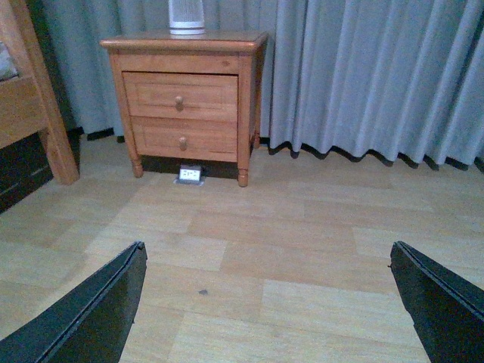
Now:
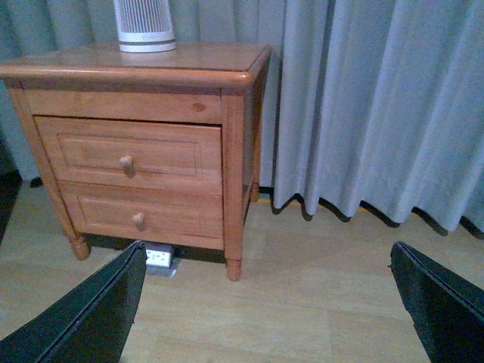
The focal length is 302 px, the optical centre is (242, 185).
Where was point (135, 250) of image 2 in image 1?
on the gripper
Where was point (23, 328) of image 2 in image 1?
on the gripper
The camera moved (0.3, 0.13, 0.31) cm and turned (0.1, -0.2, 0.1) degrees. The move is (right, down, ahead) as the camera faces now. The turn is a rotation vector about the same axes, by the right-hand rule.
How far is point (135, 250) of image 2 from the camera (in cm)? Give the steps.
Match in image 1: it moves with the camera, so can't triangulate
Depth ≈ 9.3 cm
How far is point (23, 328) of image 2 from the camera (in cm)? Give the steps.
Match in image 1: it moves with the camera, so can't triangulate
Depth ≈ 6.4 cm
